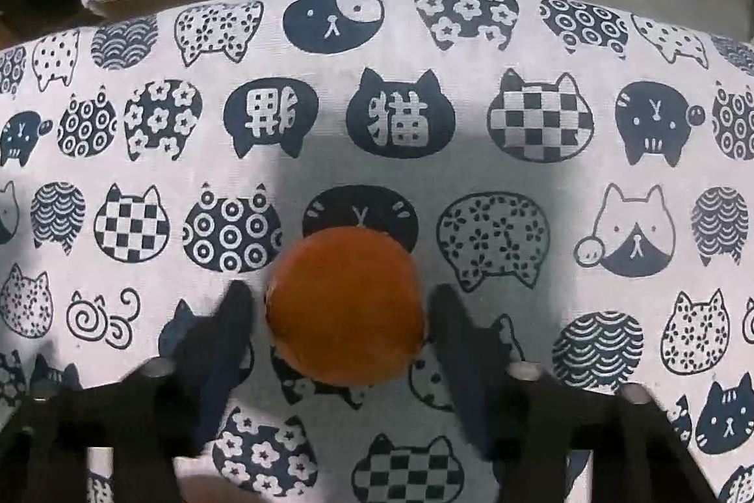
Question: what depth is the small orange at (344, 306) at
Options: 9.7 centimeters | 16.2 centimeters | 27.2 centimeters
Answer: 9.7 centimeters

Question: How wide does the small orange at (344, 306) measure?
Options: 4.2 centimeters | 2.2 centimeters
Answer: 4.2 centimeters

